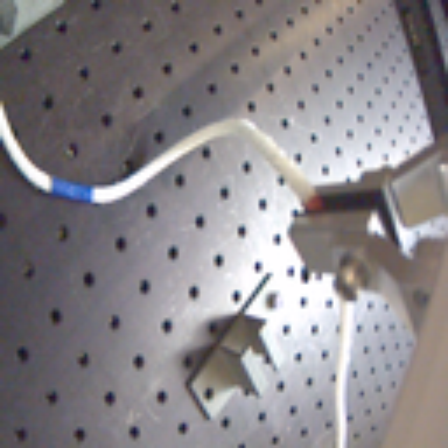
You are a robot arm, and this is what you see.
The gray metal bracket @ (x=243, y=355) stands 28 mm high.
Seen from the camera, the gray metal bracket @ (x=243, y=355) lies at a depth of 223 mm.
